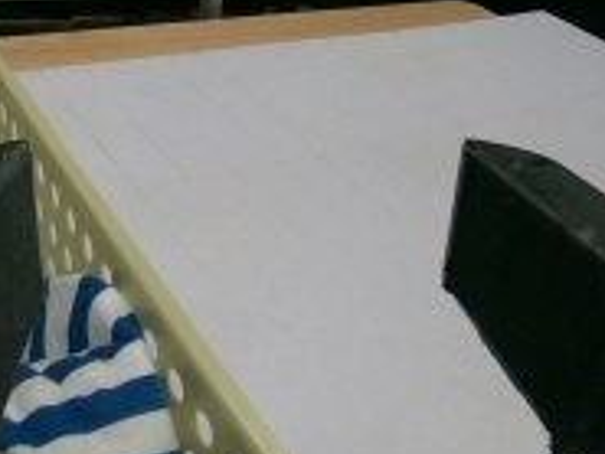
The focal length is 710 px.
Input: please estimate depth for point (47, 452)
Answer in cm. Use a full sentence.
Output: The distance between the camera and point (47, 452) comes out to 14.3 cm.
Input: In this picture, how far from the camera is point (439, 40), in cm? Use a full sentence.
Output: Measured from the camera, point (439, 40) is 63.4 cm away.
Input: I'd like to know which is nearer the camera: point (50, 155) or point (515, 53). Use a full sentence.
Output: Of point (50, 155) and point (515, 53), the shallower in depth is point (50, 155).
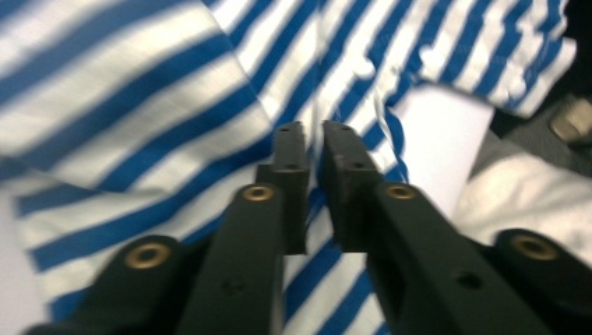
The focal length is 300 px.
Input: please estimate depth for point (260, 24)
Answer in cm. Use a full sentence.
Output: The distance between the camera and point (260, 24) comes out to 17.4 cm.
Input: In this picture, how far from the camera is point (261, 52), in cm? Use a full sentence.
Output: Measured from the camera, point (261, 52) is 17.2 cm away.
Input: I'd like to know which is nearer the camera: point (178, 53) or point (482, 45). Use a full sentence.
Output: Of point (178, 53) and point (482, 45), the shallower in depth is point (178, 53).
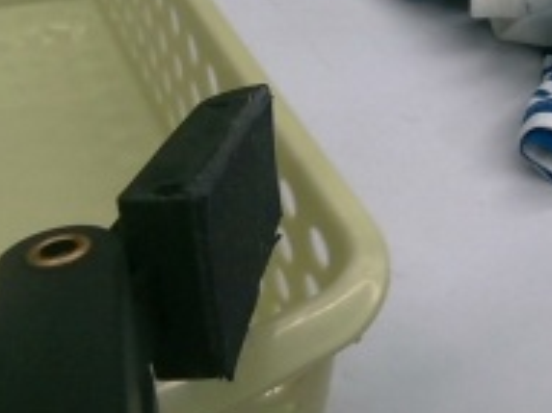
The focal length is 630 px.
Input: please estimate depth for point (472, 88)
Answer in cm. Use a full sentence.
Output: The distance between the camera and point (472, 88) comes out to 27.6 cm.
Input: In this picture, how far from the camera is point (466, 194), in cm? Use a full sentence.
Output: Measured from the camera, point (466, 194) is 23.2 cm away.
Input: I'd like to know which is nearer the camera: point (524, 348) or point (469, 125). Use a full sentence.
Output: Of point (524, 348) and point (469, 125), the shallower in depth is point (524, 348).
